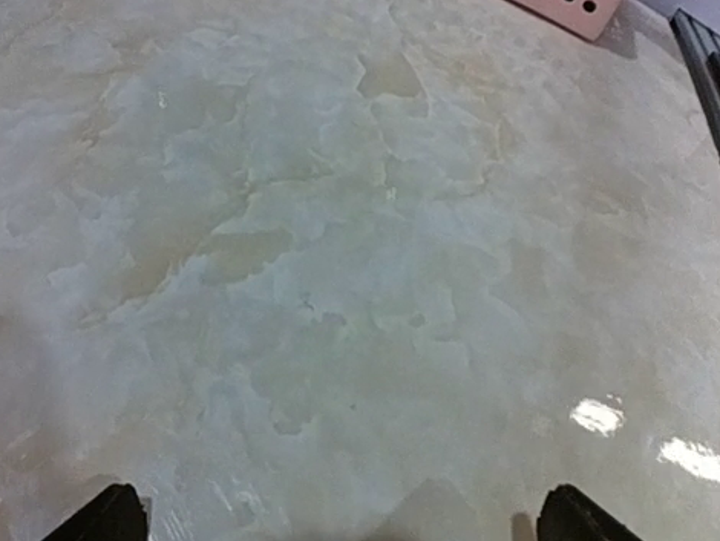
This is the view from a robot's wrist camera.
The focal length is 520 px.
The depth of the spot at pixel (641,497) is 5 inches.
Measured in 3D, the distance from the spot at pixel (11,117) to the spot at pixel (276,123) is 4 inches.
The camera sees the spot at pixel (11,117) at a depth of 6 inches.
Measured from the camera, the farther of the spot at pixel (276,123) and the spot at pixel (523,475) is the spot at pixel (276,123).
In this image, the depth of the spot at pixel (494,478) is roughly 5 inches.
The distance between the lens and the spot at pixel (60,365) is 4 inches.
